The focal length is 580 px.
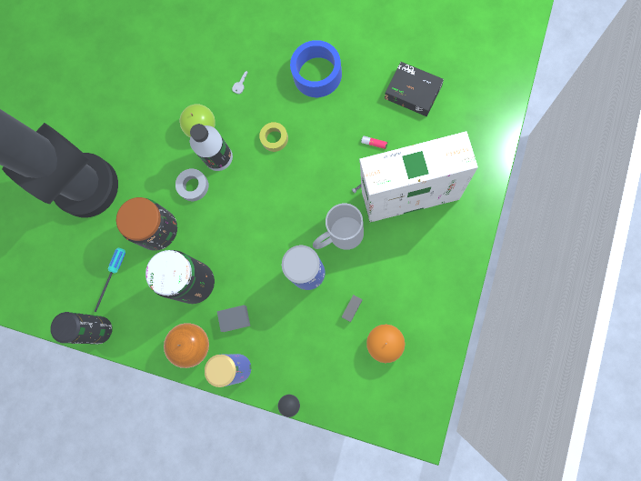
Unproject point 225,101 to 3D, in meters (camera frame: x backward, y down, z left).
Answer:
(-1.197, -0.286, 0.194)

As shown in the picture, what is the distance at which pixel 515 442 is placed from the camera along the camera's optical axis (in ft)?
3.906

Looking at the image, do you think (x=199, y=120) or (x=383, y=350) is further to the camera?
(x=199, y=120)

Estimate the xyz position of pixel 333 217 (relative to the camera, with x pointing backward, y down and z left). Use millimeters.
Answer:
(-1084, -42, -24)

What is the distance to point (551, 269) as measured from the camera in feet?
4.171

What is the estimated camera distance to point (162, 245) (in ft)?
3.678

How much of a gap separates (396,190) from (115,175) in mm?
584

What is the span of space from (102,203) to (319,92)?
0.480 meters

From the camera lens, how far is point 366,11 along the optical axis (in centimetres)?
120.7

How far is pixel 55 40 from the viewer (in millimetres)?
1258

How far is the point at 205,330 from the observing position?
3.651ft

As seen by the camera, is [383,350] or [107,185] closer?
[383,350]

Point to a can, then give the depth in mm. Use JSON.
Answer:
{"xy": [80, 328], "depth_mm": 1002}

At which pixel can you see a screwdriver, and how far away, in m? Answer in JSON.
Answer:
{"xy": [113, 269], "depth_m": 1.132}

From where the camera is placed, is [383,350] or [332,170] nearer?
[383,350]

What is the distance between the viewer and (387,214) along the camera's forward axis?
42.90 inches

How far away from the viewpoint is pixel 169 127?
1.197 m

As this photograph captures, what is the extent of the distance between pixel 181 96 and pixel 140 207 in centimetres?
28.2

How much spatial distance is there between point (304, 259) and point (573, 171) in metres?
0.702
